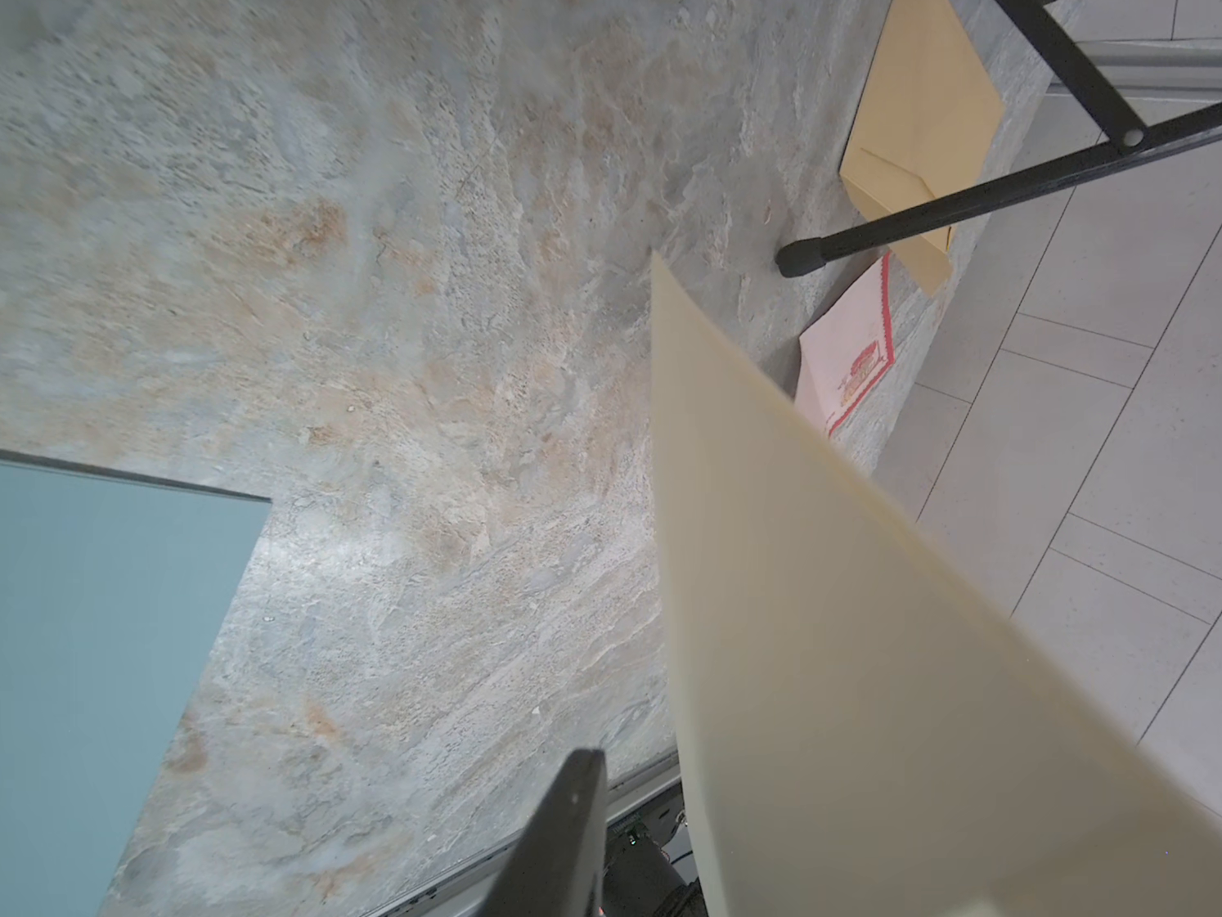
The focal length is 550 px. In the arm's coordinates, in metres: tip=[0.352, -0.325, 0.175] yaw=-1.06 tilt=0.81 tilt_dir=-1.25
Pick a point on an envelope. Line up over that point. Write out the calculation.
Envelope: pixel (927, 120)
Spot straight below the gripper: (337, 422)
Error right in the picture ≈ 0.394 m
Error up in the picture ≈ 0.058 m
Picture right, in the arm's axes = (cos(yaw), sin(yaw)) = (cos(-1.06), sin(-1.06)) = (0.489, -0.872)
Picture up, in the arm's axes = (-sin(yaw), cos(yaw)) = (0.872, 0.489)
Move = error right · picture right + error up · picture up = 0.394 · (0.489, -0.872) + 0.058 · (0.872, 0.489) = (0.243, -0.315) m
New position = tip + move = (0.352, -0.325) + (0.243, -0.315) = (0.595, -0.640) m
Length of the move = √(0.243² + (-0.315)²) = 0.398 m
Lined up to begin with (within 0.02 m)? 0.398 ≥ 0.02, so no
